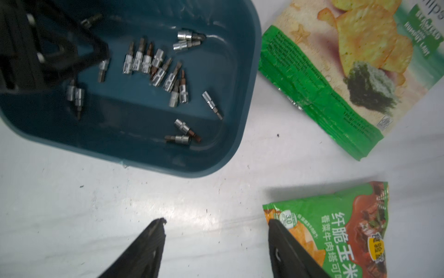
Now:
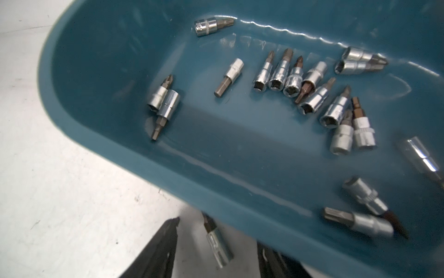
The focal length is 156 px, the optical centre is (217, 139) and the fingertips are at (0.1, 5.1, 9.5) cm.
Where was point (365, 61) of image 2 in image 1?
[186, 41]
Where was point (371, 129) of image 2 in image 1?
[186, 92]
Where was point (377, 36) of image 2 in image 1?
[193, 19]
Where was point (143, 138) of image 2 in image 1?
[72, 120]
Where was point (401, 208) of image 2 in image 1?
[201, 127]
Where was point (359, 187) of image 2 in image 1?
[177, 123]
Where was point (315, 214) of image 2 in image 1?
[162, 139]
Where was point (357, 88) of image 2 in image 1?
[186, 61]
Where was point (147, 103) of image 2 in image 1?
[65, 98]
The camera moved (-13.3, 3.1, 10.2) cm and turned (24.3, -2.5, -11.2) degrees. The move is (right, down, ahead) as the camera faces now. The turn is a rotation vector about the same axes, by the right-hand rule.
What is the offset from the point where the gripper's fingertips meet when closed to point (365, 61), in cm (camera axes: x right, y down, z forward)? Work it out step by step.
Match in image 1: (186, 41)
Lens distortion: small
Without the rotation = (186, 41) rotated by (-24.3, 2.5, 11.2) degrees = (208, 115)
Disparity in x = 208 - 365 = -157 px
Pixels from centre = 208 - 217 = -9 px
Depth = (focal length * move right - pixels from centre * move ahead) / disparity = (156 * (-13.3) - (-9) * 10.2) / (-157) = (-2074.8 - (-91.8)) / (-157) = -1983 / (-157) = 12.6 cm
Right of the camera: about 12.1 cm
Down from the camera: about -5.9 cm
From the fingertips = (right, down, depth) - fingertips = (12.1, -5.9, 12.6) - (0.1, 5.1, 9.5) = (12.0, -11.0, 3.1) cm
Between the fingers? no
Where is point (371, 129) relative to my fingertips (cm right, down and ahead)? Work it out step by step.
Match in image 1: (186, 92)
Lens distortion: small
Without the rotation = (186, 92) rotated by (-24.3, 2.5, 11.2) degrees = (197, 155)
Disparity in x = 197 - 371 = -174 px
Pixels from centre = 197 - 217 = -20 px
Depth = (focal length * move right - pixels from centre * move ahead) / disparity = (156 * (-13.3) - (-20) * 10.2) / (-174) = (-2074.8 - (-204)) / (-174) = -1870.8 / (-174) = 10.8 cm
Right of the camera = (x - centre x) * depth / focal length = (371 - 217) * 10.8 / 156 = 10.7 cm
Down from the camera = (y - centre y) * depth / focal length = (129 - 139) * 10.8 / 156 = -0.7 cm
From the fingertips = (right, down, depth) - fingertips = (10.7, -0.7, 10.8) - (0.1, 5.1, 9.5) = (10.6, -5.8, 1.3) cm
Between the fingers? no
